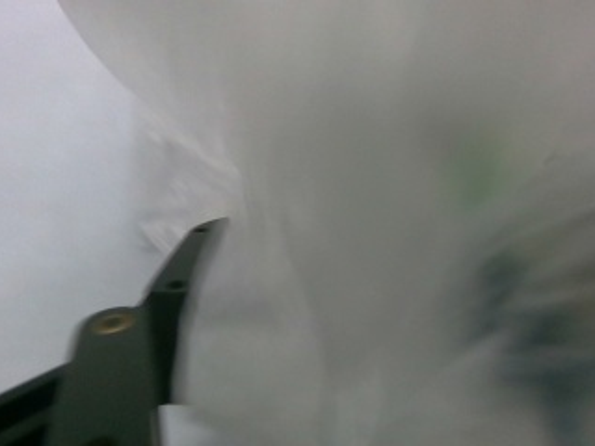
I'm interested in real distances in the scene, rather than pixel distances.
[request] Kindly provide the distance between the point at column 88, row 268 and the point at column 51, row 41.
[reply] 12.7 centimetres
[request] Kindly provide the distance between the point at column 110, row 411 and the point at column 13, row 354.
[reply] 10.3 centimetres
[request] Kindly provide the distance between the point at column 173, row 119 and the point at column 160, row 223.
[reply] 5.1 centimetres
